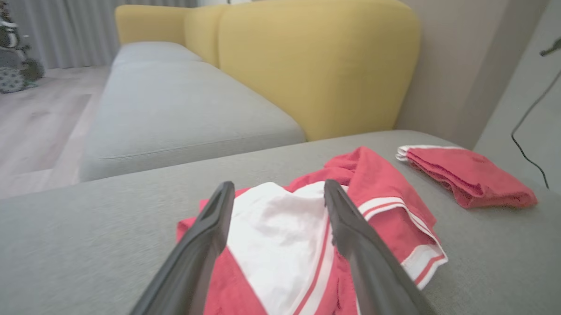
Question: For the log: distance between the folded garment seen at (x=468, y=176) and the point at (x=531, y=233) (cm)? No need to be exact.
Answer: About 11 cm.

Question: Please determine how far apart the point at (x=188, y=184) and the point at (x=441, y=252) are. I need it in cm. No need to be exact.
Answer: About 32 cm.

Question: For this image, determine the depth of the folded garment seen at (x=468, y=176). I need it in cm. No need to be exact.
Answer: About 34 cm.

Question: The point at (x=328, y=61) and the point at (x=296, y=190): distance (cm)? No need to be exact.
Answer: About 48 cm.

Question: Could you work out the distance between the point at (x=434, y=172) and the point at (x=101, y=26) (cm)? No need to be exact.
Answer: About 373 cm.

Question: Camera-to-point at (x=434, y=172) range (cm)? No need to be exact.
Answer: About 37 cm.

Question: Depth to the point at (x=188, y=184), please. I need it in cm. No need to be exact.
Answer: About 33 cm.

